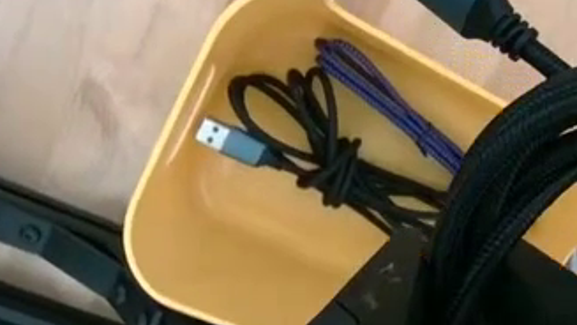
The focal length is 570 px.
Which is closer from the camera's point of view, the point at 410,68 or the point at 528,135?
the point at 528,135

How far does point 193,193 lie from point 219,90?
0.198ft

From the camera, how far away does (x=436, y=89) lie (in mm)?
305

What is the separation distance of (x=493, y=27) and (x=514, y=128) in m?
0.024

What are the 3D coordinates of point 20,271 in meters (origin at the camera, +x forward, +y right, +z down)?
(0.334, -0.140, 0.058)

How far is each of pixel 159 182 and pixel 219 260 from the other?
0.063m

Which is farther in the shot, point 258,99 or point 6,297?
point 6,297

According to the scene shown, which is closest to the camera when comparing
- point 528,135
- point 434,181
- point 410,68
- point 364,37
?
point 528,135

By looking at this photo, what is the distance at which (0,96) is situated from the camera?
12.06 inches

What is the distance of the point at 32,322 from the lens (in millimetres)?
325

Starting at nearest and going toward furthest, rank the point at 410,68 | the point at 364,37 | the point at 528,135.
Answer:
the point at 528,135
the point at 364,37
the point at 410,68

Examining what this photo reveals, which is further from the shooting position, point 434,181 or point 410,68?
point 434,181

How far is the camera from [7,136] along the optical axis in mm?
312

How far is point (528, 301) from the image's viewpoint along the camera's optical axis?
69 mm

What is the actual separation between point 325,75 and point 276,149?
0.045 metres

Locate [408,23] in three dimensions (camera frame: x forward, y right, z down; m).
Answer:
(0.304, 0.065, -0.075)

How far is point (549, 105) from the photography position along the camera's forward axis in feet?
0.309

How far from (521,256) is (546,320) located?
20mm

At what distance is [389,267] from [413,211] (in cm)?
23.7

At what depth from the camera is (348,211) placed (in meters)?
0.324

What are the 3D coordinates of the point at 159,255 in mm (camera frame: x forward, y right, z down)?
(267, -55, 41)

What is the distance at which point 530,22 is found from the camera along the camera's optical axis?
306mm

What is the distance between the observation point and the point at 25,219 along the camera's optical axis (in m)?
0.304
